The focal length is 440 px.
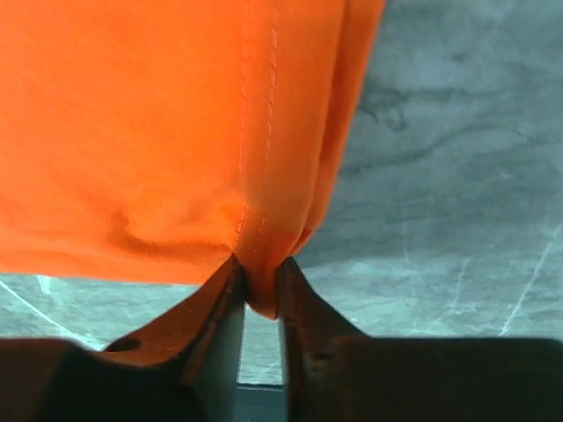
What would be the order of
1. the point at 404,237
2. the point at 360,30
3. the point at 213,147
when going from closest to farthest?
the point at 360,30 < the point at 213,147 < the point at 404,237

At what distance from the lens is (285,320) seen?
0.09 m

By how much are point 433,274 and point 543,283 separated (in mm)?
37

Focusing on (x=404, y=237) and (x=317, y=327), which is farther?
(x=404, y=237)

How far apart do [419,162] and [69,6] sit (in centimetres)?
8.5

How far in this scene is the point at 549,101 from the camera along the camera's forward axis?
0.304ft

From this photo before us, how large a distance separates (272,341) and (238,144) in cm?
12.5

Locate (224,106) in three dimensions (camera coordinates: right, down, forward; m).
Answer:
(-0.013, -0.024, 0.099)

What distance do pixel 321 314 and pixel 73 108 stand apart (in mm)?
75

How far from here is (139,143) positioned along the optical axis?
0.11m

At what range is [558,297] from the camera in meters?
0.15

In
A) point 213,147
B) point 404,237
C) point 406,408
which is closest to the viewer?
point 406,408

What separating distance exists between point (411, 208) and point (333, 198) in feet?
0.07

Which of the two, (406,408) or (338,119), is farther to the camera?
(338,119)

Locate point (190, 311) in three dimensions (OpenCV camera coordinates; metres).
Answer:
(-0.019, 0.021, 0.092)

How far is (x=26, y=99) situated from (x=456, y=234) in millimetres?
121

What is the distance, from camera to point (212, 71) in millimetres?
93

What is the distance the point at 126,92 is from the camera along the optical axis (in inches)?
3.89

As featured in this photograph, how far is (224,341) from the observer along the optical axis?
0.310 feet

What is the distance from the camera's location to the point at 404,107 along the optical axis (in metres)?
0.10

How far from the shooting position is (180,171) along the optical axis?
117 mm

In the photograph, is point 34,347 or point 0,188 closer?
point 34,347

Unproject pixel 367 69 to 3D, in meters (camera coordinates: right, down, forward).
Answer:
(0.018, -0.029, 0.090)
